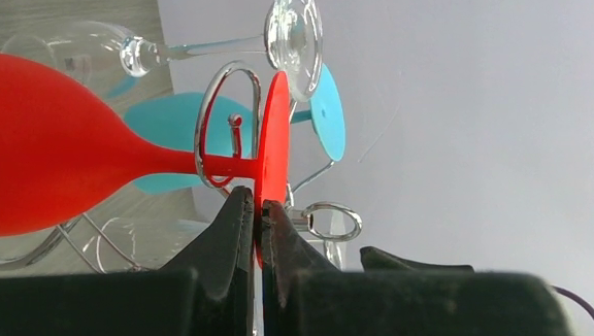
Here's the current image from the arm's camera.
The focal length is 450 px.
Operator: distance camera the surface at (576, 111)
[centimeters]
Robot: It's about 69.3 centimeters away.
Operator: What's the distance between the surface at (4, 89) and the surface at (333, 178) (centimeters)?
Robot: I'd say 68.8 centimeters.
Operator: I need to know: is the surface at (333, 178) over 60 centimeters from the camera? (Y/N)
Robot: Y.
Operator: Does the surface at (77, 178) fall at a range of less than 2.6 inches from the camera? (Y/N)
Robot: N.
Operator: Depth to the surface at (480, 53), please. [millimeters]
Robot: 690 millimeters from the camera.
